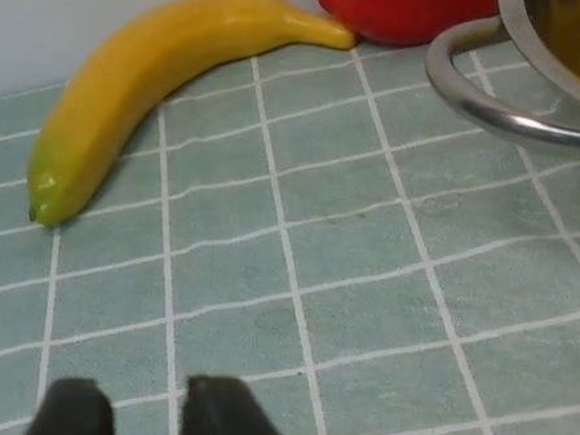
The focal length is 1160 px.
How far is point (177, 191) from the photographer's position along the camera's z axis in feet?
1.57

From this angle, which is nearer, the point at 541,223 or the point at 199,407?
the point at 199,407

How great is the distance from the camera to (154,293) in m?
0.43

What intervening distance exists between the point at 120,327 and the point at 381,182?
0.385 ft

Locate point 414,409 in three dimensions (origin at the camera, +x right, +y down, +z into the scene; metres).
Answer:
(0.037, 0.058, 0.365)

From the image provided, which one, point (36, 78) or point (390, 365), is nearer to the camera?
point (390, 365)

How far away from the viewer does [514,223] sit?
1.399 feet

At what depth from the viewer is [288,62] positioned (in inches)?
21.57

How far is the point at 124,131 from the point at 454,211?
14.9 centimetres

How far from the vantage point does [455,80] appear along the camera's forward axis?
36.0 centimetres

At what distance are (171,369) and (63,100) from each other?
153mm

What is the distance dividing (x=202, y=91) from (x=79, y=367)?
180 mm

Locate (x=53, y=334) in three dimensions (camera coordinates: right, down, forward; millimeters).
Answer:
(-86, 43, 421)

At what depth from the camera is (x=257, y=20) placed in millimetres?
544

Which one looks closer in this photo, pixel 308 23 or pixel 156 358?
pixel 156 358

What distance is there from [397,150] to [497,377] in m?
0.13

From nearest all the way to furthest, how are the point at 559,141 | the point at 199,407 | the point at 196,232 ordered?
the point at 199,407, the point at 559,141, the point at 196,232

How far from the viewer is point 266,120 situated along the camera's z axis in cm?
51.0

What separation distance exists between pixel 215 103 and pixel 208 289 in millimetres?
131

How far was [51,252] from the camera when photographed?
18.20 inches

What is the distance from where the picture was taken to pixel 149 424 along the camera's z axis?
378 mm

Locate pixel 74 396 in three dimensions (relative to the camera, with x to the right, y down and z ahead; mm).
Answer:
(-20, 17, 108)

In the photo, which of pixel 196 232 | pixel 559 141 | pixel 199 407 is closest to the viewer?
pixel 199 407
